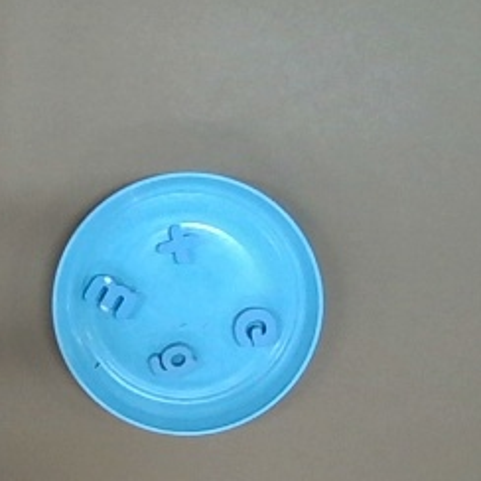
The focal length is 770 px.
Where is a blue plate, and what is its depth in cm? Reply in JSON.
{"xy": [190, 284], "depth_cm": 57.8}
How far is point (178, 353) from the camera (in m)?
0.585
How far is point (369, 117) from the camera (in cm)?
55.2
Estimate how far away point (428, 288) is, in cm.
57.4
